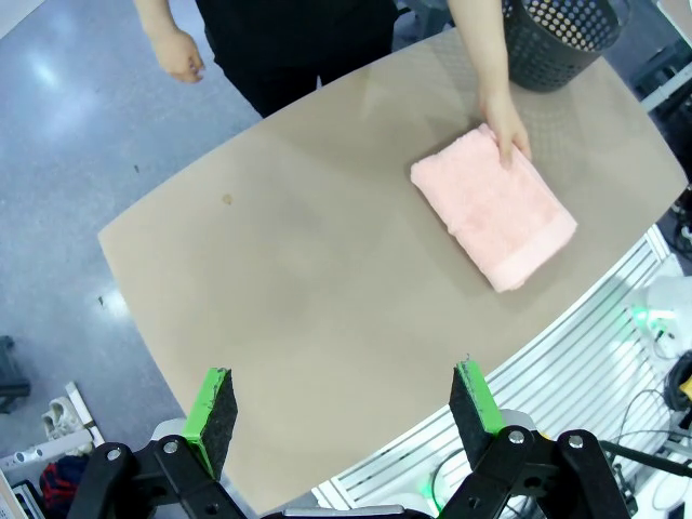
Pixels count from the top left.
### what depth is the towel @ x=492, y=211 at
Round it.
Approximately 60 centimeters.

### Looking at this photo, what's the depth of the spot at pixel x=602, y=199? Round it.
About 67 centimeters from the camera.

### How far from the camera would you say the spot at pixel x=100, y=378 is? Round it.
Depth: 146 centimeters.

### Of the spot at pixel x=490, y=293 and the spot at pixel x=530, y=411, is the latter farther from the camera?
Yes.

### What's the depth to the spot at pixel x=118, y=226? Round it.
I'd estimate 65 centimeters.

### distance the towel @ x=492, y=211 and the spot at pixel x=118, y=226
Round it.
About 66 centimeters apart.

